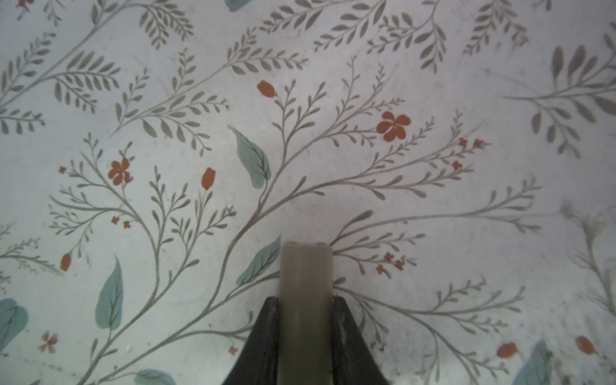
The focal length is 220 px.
camera depth of the spot at pixel x=411, y=80 ... 10.2 centimetres
the beige-grey strip at pixel x=305, y=276 z distance from camera ... 9.5 centimetres
depth order the spot at pixel x=123, y=91 vs the spot at pixel x=547, y=306 - farther ... the spot at pixel x=123, y=91
the spot at pixel x=443, y=187 distance to camera ... 9.8 centimetres
